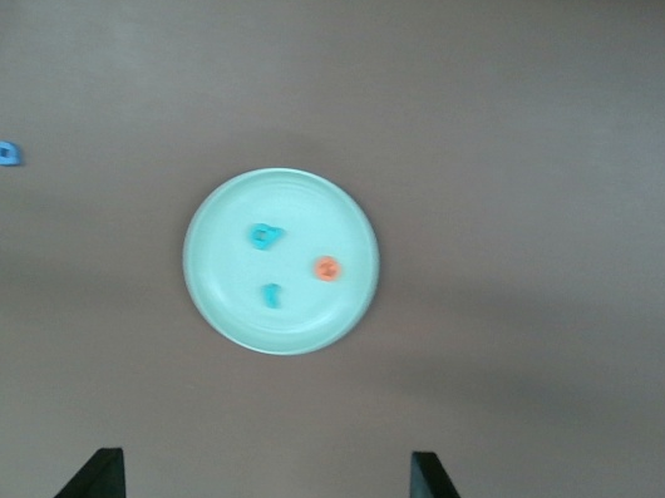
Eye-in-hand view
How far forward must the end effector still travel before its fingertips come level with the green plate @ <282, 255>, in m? 0.368 m or so.
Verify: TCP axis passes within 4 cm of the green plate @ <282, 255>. no
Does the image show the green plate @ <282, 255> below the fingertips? No.
